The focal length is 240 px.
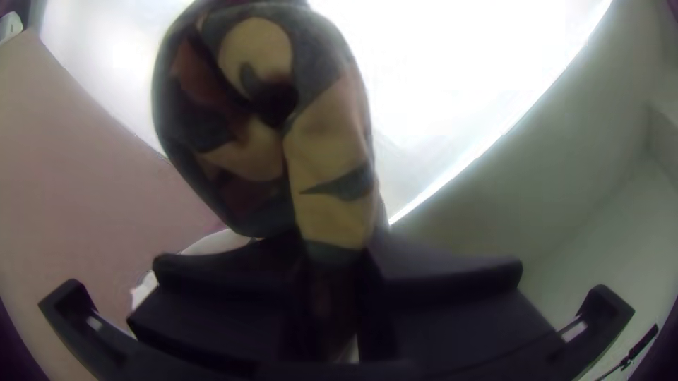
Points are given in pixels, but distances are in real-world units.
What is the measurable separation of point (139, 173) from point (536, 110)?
3.047 ft

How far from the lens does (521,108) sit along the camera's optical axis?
499 mm

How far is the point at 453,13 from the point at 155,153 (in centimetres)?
70.0

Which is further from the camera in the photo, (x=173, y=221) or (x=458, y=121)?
(x=458, y=121)

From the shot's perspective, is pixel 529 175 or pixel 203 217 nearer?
pixel 203 217

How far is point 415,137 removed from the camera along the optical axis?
59.1 centimetres

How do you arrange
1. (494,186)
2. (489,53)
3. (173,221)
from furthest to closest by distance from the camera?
(494,186)
(489,53)
(173,221)

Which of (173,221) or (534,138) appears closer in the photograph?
(173,221)

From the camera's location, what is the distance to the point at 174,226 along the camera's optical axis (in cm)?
34.0

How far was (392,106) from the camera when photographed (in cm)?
55.7

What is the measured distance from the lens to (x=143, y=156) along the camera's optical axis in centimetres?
36.9

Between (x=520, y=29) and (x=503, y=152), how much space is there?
0.329 metres

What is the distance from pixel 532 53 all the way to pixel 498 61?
0.108 meters

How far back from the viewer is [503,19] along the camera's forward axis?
15.40 inches

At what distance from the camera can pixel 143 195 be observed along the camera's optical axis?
0.329 metres

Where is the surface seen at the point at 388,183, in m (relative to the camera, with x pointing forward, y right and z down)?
(0.676, 0.136, 0.062)

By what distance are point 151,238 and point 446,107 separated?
2.200 ft

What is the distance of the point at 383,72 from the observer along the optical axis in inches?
20.36

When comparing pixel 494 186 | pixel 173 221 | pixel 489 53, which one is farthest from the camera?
pixel 494 186

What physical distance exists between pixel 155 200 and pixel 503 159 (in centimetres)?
80.4

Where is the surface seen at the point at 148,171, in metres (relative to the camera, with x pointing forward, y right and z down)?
(0.361, -0.369, 0.019)

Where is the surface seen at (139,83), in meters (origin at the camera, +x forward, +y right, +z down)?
(0.487, -0.570, -0.223)

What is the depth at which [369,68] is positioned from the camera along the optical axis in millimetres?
516
